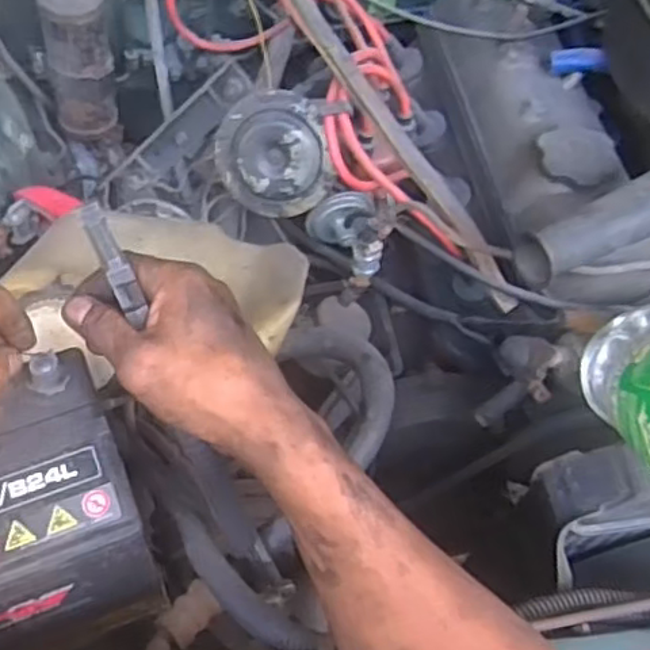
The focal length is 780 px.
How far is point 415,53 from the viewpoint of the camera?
0.798 metres

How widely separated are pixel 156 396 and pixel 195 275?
0.225 ft

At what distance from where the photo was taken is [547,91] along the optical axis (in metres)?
0.676

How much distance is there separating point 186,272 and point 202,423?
0.081 m

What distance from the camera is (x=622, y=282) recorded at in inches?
24.00

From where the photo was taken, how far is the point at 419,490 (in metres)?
0.736

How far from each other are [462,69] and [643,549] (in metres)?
0.441

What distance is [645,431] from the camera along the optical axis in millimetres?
380

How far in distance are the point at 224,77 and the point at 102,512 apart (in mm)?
377

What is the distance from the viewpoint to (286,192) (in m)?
0.640

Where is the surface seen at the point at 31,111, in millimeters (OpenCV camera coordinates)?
(-309, -220, 808)

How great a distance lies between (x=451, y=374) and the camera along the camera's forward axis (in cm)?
66.2

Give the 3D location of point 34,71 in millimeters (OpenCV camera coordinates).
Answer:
(-292, -250, 774)

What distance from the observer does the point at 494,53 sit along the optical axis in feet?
2.302

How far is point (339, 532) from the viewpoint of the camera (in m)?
0.365

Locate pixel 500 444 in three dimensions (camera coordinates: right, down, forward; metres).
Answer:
(0.155, 0.111, 0.702)

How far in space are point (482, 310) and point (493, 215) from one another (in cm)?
8.5
